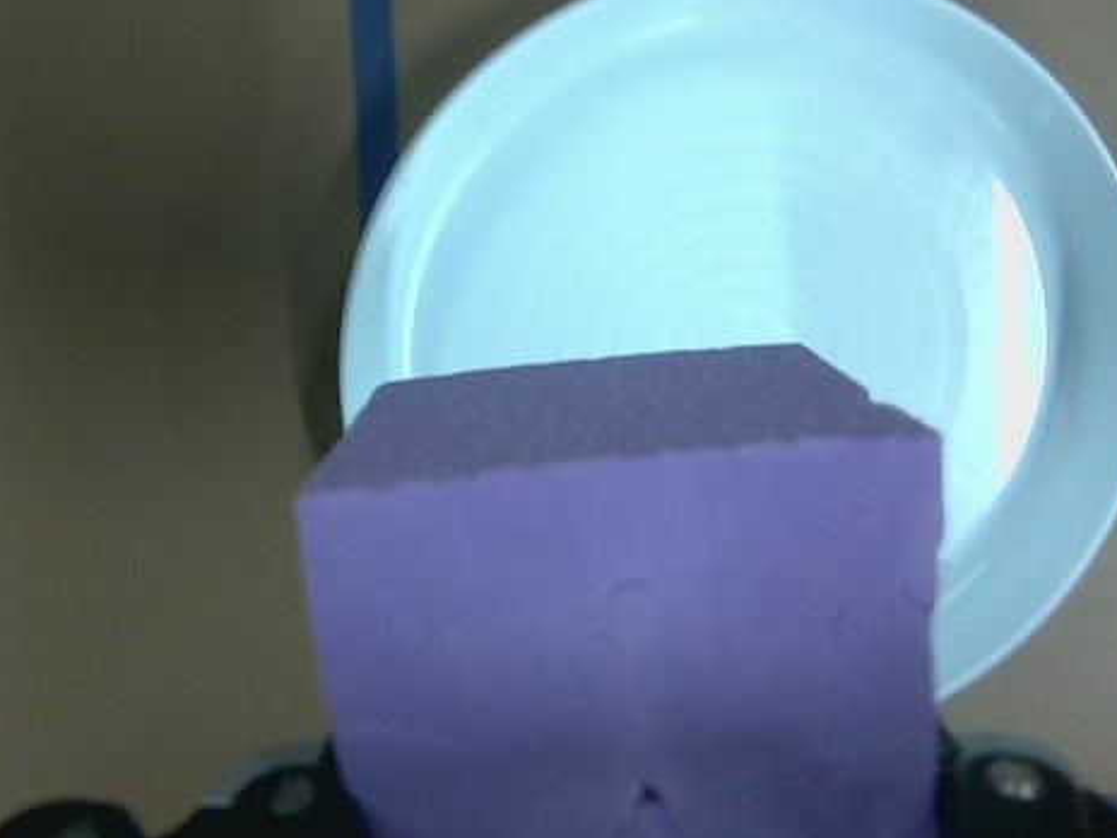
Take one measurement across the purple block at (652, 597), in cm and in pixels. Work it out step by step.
Actual size ≈ 6.1 cm
Opposite edges: (309, 597), (932, 597)
Size in pixels = 932 - 309 = 623 px
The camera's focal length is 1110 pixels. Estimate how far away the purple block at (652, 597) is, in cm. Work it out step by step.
Depth = focal length * actual size / size in pixels = 1110 * 6.1 / 623 = 10.9 cm
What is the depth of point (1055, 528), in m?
0.271
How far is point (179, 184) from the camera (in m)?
0.257
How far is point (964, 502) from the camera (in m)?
0.274
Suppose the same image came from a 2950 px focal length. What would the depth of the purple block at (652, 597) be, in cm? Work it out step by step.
Depth = focal length * actual size / size in pixels = 2950 * 6.1 / 623 = 28.9 cm
